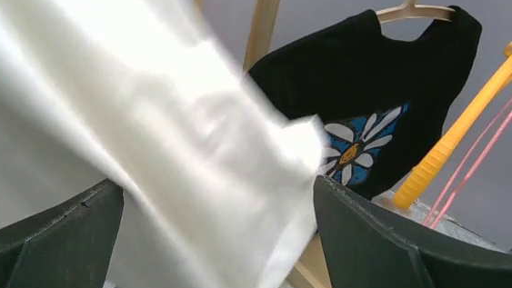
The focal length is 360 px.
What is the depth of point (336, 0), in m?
0.699
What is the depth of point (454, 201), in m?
0.790
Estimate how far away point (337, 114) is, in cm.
49.4
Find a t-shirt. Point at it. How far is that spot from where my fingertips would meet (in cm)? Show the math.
Where the fingertips would meet: at (217, 184), depth ≈ 14.9 cm
T-shirt: at (381, 93), depth ≈ 50.1 cm
Forward = object depth - fingertip depth = 50.1 - 14.9 = 35.2 cm
Right of the fingertips ≈ 22.7 cm
Down from the fingertips ≈ -8.3 cm
Straight-line distance = √(forward² + right² + down²) = √(35.2² + 22.7² + (-8.3)²) = 42.7 cm
